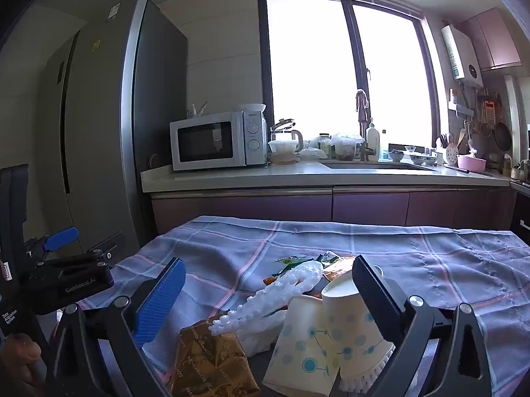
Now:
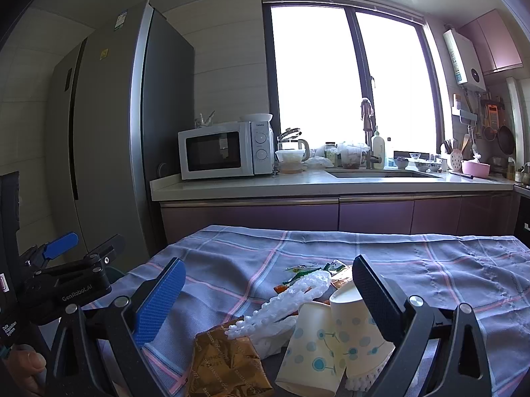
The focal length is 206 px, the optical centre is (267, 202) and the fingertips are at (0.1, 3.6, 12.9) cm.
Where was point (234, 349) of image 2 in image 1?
[220, 346]
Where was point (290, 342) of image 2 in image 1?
[278, 341]
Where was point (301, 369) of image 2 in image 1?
[290, 370]
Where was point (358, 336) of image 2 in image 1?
[352, 335]
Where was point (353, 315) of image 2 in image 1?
[347, 311]
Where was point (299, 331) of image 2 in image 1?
[287, 328]
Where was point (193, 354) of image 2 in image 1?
[176, 350]
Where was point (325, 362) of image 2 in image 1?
[317, 362]
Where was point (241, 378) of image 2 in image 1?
[226, 377]
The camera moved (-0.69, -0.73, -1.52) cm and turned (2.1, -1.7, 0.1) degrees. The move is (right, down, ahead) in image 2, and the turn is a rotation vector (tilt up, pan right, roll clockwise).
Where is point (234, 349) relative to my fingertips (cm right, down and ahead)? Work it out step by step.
In image 1: (220, 346)
Lens distortion: too large to triangulate
Depth by eye ≈ 16.0 cm
Right of the camera ≈ -3.2 cm
Down from the camera ≈ 14.2 cm
From the fingertips = (right, down, depth) - fingertips = (-3.2, 14.2, 16.0) - (0.1, 3.6, 12.9) = (-3.3, 10.6, 3.1) cm
Between the fingers? no
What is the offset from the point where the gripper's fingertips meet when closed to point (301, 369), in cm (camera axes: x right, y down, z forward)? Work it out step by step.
In image 1: (290, 370)
Lens distortion: too large to triangulate
Depth by eye ≈ 11.5 cm
Right of the camera ≈ 2.6 cm
Down from the camera ≈ 12.6 cm
From the fingertips = (right, down, depth) - fingertips = (2.6, 12.6, 11.5) - (0.1, 3.6, 12.9) = (2.5, 9.0, -1.4) cm
Between the fingers? no
